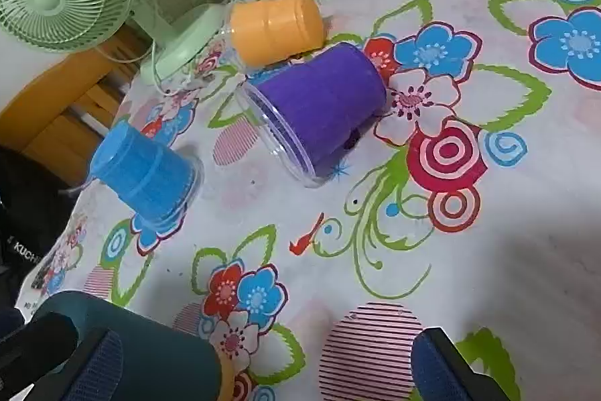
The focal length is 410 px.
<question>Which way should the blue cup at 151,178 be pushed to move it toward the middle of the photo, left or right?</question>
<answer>right</answer>
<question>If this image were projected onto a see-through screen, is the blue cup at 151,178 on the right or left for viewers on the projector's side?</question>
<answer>left</answer>
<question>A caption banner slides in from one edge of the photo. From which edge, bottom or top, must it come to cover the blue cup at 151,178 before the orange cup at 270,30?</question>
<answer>bottom</answer>
